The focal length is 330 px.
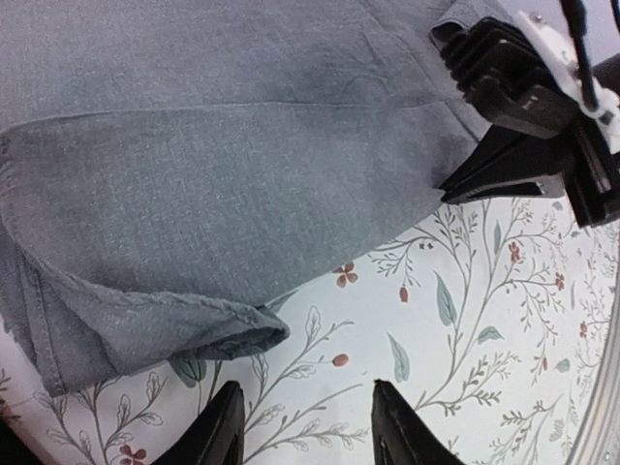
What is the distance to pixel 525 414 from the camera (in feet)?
0.560

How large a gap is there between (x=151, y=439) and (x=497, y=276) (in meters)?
0.219

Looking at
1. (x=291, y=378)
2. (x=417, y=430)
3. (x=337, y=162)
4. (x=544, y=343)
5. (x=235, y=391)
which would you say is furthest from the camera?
(x=544, y=343)

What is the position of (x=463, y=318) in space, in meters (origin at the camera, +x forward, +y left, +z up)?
(0.176, -0.092, -0.053)

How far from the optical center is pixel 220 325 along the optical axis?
0.109 m

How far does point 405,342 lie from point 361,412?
1.66 inches

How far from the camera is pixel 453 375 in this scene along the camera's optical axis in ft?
0.529

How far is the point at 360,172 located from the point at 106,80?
147 millimetres

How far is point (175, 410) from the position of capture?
0.367 feet

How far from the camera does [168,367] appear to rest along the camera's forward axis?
0.117 meters

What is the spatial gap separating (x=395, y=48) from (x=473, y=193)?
0.465 feet

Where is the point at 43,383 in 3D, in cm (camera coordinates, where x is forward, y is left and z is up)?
(9.2, 10.5, -6.1)

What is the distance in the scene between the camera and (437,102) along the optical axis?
0.737 feet

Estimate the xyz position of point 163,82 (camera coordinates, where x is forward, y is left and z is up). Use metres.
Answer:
(0.153, 0.077, 0.077)

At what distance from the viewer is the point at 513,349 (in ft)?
0.603

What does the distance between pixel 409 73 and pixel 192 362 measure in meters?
0.240

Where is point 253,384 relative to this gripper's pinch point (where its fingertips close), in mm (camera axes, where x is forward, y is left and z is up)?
(33, 23, -13)

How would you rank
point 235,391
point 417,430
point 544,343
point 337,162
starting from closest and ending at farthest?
point 417,430
point 235,391
point 337,162
point 544,343

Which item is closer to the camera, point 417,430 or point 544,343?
point 417,430

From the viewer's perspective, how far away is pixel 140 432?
103 millimetres

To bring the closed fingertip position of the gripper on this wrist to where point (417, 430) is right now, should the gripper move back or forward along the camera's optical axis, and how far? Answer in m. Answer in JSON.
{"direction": "back", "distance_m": 0.030}

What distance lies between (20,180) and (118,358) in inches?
3.21

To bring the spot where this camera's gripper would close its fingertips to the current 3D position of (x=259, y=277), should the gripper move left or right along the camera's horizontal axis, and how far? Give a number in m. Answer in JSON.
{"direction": "left", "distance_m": 0.020}

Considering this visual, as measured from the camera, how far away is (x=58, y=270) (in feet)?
0.319

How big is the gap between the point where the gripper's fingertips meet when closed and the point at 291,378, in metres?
0.042

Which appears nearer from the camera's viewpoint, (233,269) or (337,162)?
(233,269)

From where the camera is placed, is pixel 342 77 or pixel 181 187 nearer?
pixel 181 187
